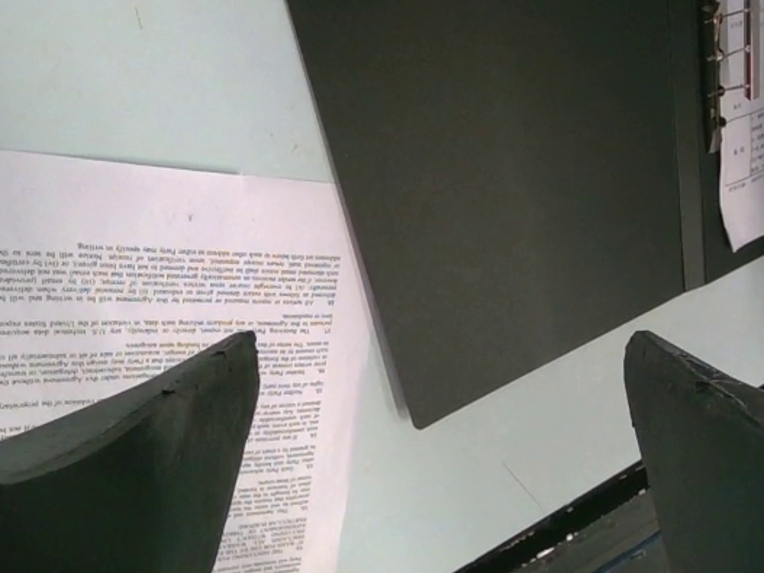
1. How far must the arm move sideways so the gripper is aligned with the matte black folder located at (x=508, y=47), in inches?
1.5in to the right
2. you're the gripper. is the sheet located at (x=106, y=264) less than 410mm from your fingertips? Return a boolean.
True
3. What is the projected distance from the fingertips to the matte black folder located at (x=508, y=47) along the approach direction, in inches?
9.5in
